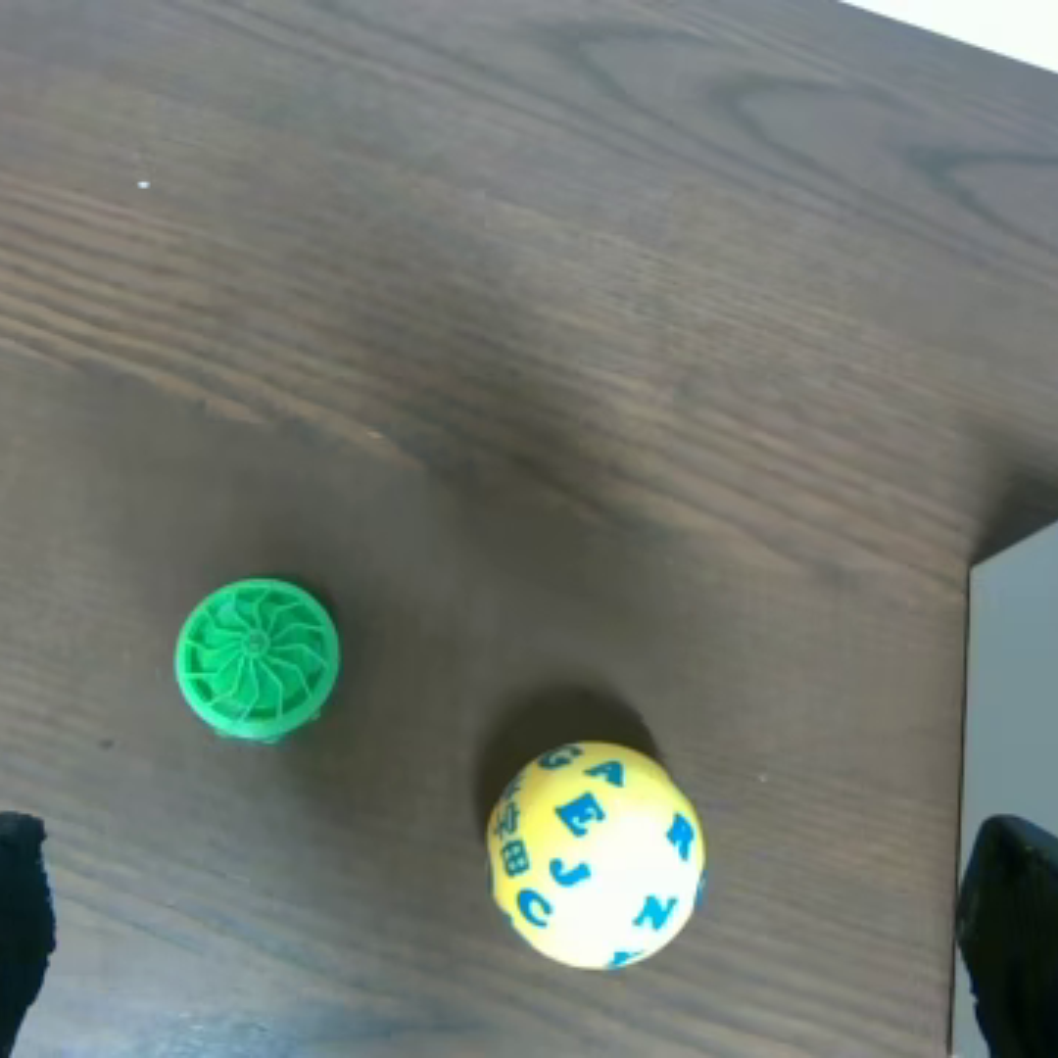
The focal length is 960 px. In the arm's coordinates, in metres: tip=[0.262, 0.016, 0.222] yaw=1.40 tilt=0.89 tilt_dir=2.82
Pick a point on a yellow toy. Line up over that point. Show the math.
Yellow toy: pixel (598, 850)
Going straight down, the gripper lands at: (352, 926)
Offset right in the image: about 0.063 m
Offset up in the image: about 0.019 m
Image right, in the arm's axes = (cos(yaw), sin(yaw)) = (cos(1.40), sin(1.40)) = (0.170, 0.985)
Image up, in the arm's axes = (-sin(yaw), cos(yaw)) = (-0.985, 0.170)
Move = offset right * image right + offset up * image up = 0.063 * (0.170, 0.985) + 0.019 * (-0.985, 0.170) = (-0.008, 0.065) m
New position = tip + move = (0.262, 0.016) + (-0.008, 0.065) = (0.254, 0.081) m
Length of the move = sqrt((-0.008)^2 + 0.065^2) = 0.065 m
Lined up to begin with (within 0.02 m)? 0.065 >= 0.02, so no
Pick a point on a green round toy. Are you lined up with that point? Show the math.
Green round toy: pixel (260, 645)
Going straight down, the gripper lands at: (352, 926)
Offset right in the image: about -0.037 m
Offset up in the image: about 0.084 m
Image right, in the arm's axes = (cos(yaw), sin(yaw)) = (cos(1.40), sin(1.40)) = (0.170, 0.985)
Image up, in the arm's axes = (-sin(yaw), cos(yaw)) = (-0.985, 0.170)
Move = offset right * image right + offset up * image up = -0.037 * (0.170, 0.985) + 0.084 * (-0.985, 0.170) = (-0.089, -0.022) m
New position = tip + move = (0.262, 0.016) + (-0.089, -0.022) = (0.173, -0.006) m
Length of the move = sqrt((-0.089)^2 + (-0.022)^2) = 0.092 m
Lined up (within 0.02 m)? 0.092 >= 0.02, so no
